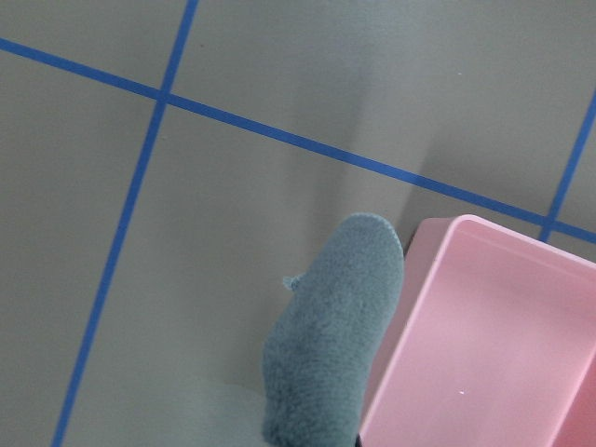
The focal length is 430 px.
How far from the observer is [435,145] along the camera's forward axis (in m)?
0.424

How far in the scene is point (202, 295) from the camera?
0.435m

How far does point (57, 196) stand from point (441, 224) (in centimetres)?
36.2

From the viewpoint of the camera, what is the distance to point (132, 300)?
1.425 ft

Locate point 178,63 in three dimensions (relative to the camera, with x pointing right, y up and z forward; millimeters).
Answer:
(-116, 152, 412)

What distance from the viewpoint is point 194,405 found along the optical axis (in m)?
0.447

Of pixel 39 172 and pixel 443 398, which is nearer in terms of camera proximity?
pixel 39 172

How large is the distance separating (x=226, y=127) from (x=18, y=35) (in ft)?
0.706

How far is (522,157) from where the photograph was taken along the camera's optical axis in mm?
426

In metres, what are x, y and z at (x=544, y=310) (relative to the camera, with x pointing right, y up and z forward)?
(0.250, -0.090, 0.439)

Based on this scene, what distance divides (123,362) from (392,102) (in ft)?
1.235

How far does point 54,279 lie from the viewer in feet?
1.413

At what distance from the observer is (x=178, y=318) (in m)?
0.437

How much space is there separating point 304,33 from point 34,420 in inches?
18.85

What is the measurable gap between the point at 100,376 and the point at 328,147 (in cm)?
33.0

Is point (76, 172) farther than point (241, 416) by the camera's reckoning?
No

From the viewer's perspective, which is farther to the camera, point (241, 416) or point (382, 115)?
point (241, 416)

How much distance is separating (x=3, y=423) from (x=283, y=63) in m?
0.467

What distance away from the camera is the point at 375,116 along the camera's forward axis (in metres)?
0.420

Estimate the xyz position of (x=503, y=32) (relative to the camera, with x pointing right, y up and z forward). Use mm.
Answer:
(197, 183, 414)

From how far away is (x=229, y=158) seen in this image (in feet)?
1.382
